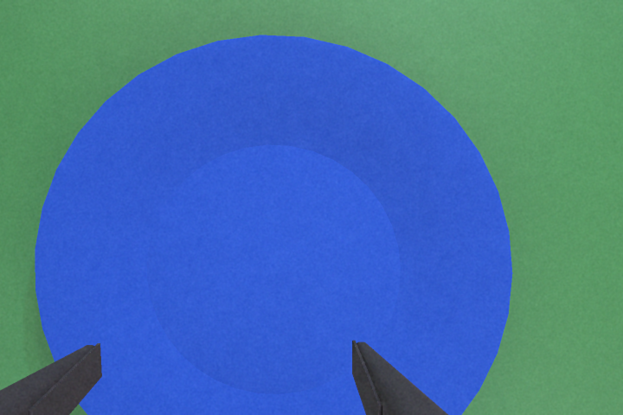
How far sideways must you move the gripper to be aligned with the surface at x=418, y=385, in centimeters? 8.6cm to the right or so.
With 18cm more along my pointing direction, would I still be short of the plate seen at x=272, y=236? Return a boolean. false
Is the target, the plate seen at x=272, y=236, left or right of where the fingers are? Right, I think.
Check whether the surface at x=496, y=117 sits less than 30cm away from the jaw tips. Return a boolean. true
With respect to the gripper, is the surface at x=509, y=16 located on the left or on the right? Easy: right.
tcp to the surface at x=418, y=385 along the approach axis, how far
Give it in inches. 3.9in.
